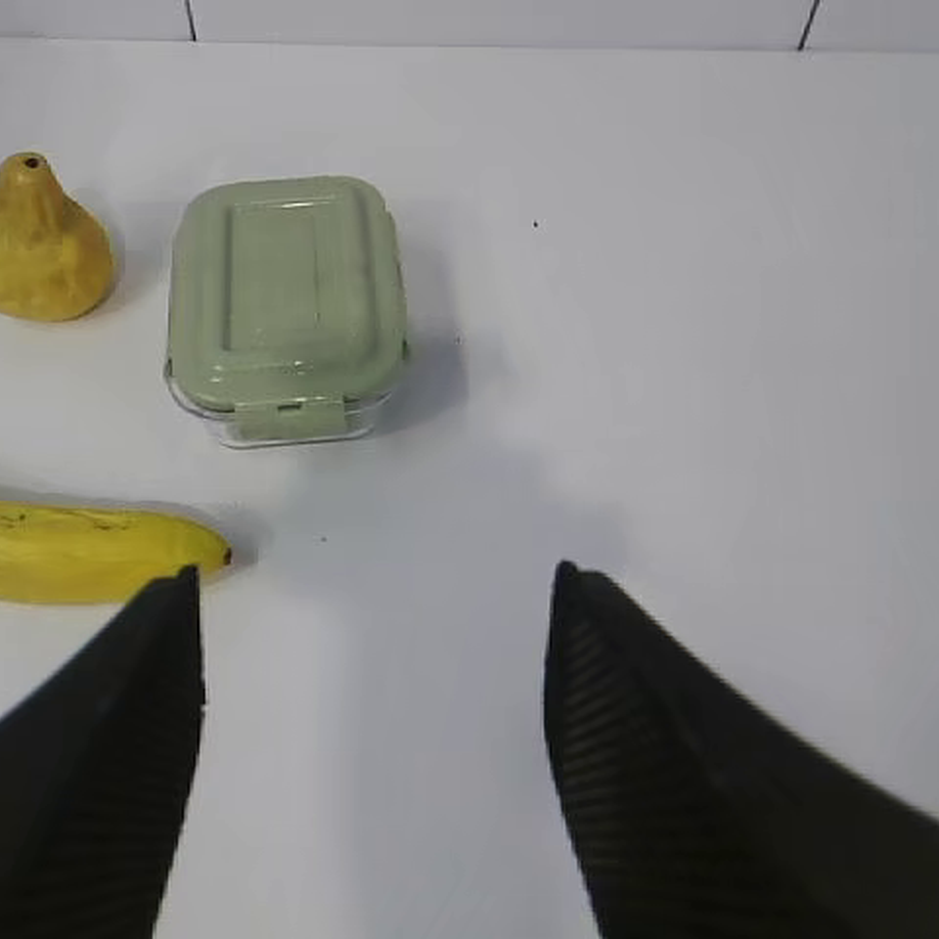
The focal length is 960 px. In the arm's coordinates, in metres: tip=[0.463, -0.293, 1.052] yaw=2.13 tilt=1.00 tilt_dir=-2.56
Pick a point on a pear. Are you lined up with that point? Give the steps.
Pear: at (34, 253)
Spot straight below the gripper: (394, 904)
Offset right in the image: about -0.166 m
Offset up in the image: about 0.285 m
Image right, in the arm's axes = (cos(yaw), sin(yaw)) = (cos(2.13), sin(2.13)) = (-0.531, 0.848)
Image up, in the arm's axes = (-sin(yaw), cos(yaw)) = (-0.848, -0.531)
Move = offset right * image right + offset up * image up = -0.166 * (-0.531, 0.848) + 0.285 * (-0.848, -0.531) = (-0.154, -0.292) m
Target = tip + move = (0.463, -0.293) + (-0.154, -0.292) = (0.309, -0.585) m
Length of the move = sqrt((-0.154)^2 + (-0.292)^2) = 0.330 m
Lined up (within 0.02 m)? 0.330 >= 0.02, so no
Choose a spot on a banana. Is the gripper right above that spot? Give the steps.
Banana: at (26, 552)
Spot straight below the gripper: (394, 904)
Offset right in the image: about -0.144 m
Offset up in the image: about 0.128 m
Image right, in the arm's axes = (cos(yaw), sin(yaw)) = (cos(2.13), sin(2.13)) = (-0.531, 0.848)
Image up, in the arm's axes = (-sin(yaw), cos(yaw)) = (-0.848, -0.531)
Move = offset right * image right + offset up * image up = -0.144 * (-0.531, 0.848) + 0.128 * (-0.848, -0.531) = (-0.032, -0.190) m
Target = tip + move = (0.463, -0.293) + (-0.032, -0.190) = (0.431, -0.483) m
Length of the move = sqrt((-0.032)^2 + (-0.190)^2) = 0.193 m
Lined up (within 0.02 m)? 0.193 >= 0.02, so no
